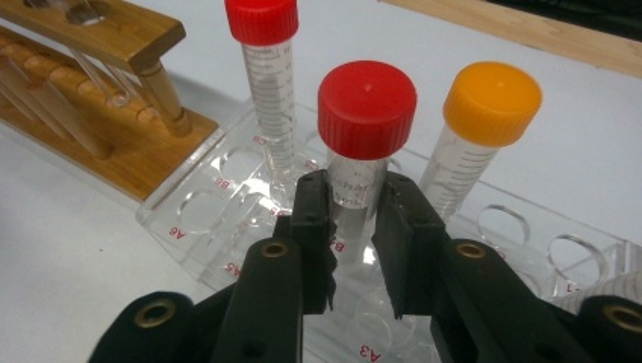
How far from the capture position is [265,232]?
0.112 metres

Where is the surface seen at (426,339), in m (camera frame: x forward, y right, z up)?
(0.079, 0.026, -0.038)

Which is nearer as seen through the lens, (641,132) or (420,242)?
(420,242)

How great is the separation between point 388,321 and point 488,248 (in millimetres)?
30

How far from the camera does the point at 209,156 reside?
13.0 centimetres

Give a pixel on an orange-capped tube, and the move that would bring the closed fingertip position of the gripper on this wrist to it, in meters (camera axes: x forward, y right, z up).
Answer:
[485, 126], offset (-0.034, 0.031, 0.020)

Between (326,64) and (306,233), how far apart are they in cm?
22.8

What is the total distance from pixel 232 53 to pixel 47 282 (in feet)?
0.681

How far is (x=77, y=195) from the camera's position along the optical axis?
0.203 meters

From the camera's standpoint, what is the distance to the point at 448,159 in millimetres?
96

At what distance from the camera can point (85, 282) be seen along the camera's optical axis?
173mm

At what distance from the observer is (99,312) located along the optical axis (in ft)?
0.539

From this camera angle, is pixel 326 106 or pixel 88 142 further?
pixel 88 142

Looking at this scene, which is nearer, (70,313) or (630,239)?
(70,313)

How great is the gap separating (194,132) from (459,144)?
172mm

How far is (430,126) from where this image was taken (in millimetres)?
235

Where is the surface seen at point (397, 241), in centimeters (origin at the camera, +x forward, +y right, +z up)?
(7.9, 1.8, -1.4)

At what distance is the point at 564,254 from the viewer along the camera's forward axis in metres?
0.178
